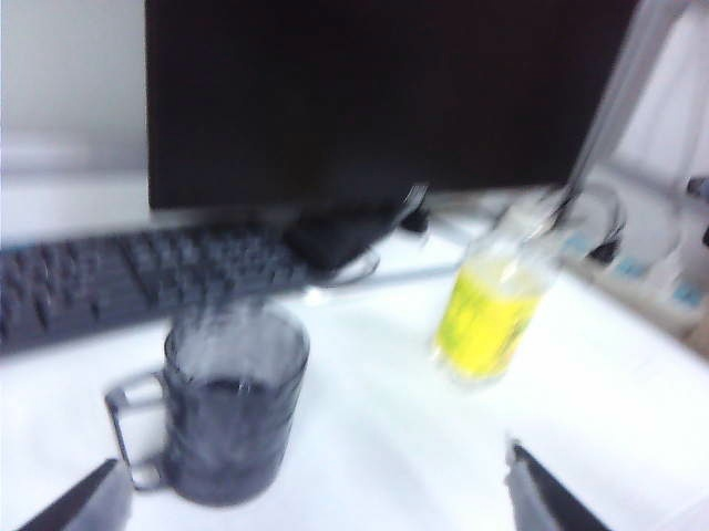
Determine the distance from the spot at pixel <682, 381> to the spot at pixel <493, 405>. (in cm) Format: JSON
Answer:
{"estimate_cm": 23.0}
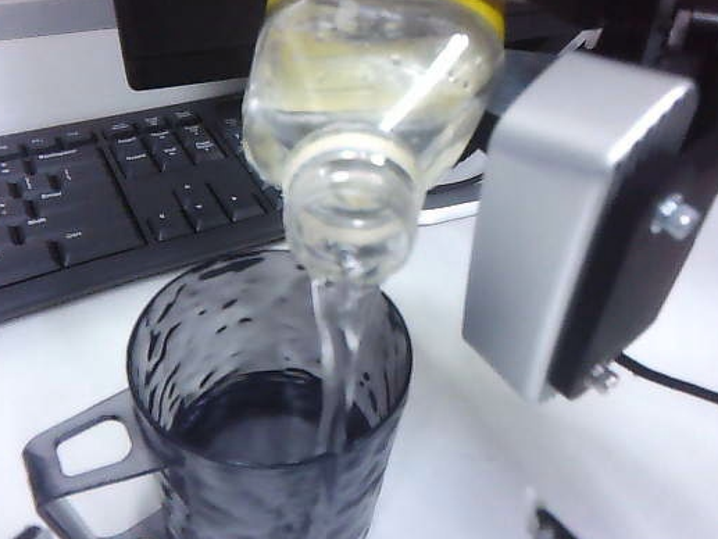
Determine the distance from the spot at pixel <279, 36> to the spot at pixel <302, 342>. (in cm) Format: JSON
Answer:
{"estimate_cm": 11.0}
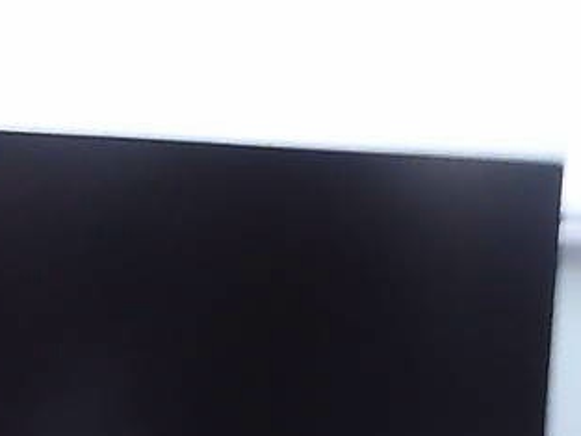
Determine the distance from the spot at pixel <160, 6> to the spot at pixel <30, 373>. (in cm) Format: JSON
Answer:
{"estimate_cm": 29.6}
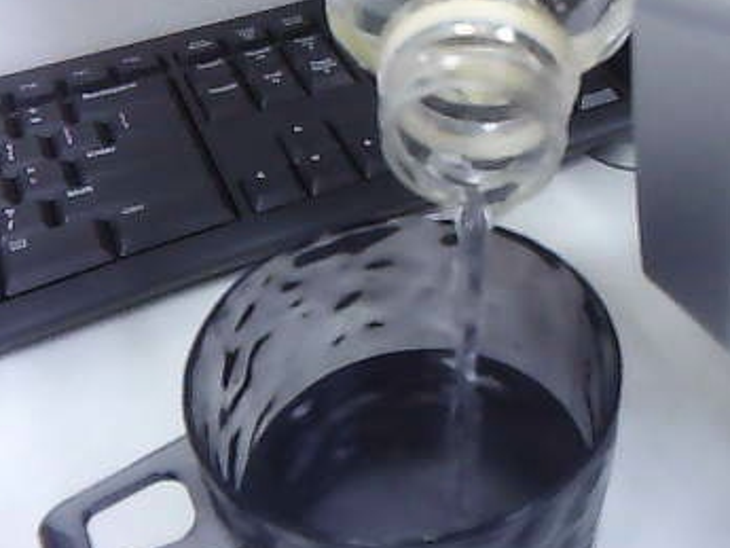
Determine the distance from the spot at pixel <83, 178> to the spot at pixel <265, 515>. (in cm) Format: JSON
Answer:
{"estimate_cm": 21.4}
